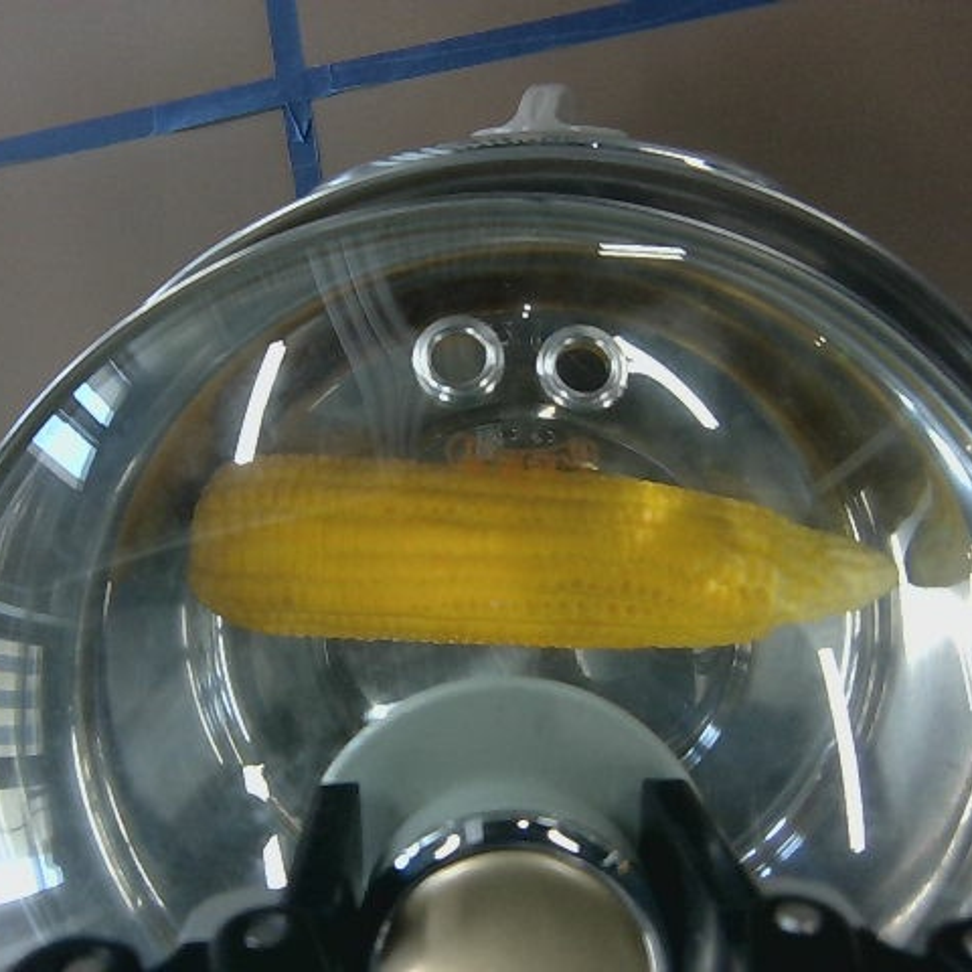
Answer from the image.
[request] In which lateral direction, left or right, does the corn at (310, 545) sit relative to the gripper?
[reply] left
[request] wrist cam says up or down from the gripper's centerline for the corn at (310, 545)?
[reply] up
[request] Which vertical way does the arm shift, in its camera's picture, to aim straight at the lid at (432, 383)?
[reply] up
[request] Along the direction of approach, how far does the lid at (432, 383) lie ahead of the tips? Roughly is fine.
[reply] 8 cm
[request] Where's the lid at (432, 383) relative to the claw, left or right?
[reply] left
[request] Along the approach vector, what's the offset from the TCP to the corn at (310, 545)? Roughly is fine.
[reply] 8 cm
